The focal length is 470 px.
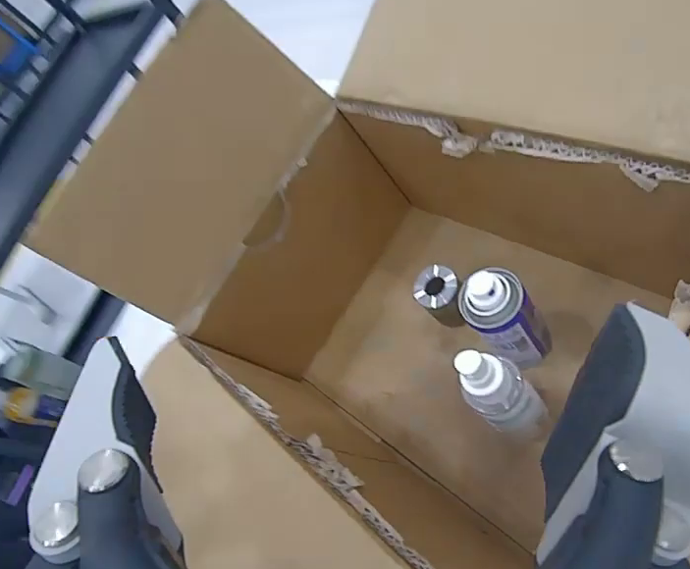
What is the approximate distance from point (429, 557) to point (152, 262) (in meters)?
0.270

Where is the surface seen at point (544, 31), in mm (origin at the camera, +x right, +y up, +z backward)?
(121, 153, -280)

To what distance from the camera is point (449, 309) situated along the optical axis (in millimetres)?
393

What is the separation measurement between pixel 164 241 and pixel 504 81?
10.31 inches

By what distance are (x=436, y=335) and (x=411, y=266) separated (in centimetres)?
8.0

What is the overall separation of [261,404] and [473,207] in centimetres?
24.1

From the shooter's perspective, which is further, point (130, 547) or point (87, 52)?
point (87, 52)

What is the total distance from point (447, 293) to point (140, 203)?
0.787ft

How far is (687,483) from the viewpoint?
74 millimetres

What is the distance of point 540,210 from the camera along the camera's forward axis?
0.340 meters

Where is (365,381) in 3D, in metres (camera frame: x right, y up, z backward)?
(0.019, -0.097, -0.454)

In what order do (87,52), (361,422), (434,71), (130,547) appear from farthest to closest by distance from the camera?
(87,52) > (361,422) > (434,71) > (130,547)

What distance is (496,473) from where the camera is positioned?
1.173ft

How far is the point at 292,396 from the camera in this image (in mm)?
397

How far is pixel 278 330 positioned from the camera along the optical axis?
1.469ft

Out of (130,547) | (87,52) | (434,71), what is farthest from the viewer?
(87,52)

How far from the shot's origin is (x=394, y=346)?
452 mm

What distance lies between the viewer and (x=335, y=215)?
0.446 meters

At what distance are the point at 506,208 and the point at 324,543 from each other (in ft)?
0.886

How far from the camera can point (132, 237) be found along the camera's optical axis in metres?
0.353

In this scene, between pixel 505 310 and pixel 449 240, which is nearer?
pixel 505 310

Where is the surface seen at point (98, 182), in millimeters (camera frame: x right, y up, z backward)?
(-169, 67, -340)

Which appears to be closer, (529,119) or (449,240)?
(529,119)
